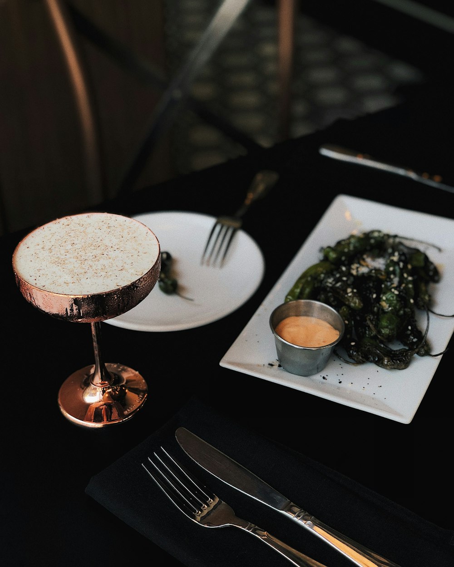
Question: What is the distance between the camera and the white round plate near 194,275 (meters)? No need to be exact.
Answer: 0.86

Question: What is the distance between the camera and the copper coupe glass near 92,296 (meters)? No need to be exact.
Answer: 0.62

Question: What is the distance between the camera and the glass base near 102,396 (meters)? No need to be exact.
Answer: 0.71

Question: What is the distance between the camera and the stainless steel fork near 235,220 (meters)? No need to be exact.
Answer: 0.90

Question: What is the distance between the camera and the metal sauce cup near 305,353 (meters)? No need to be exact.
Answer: 0.73

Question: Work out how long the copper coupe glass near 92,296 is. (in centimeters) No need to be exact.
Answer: 14

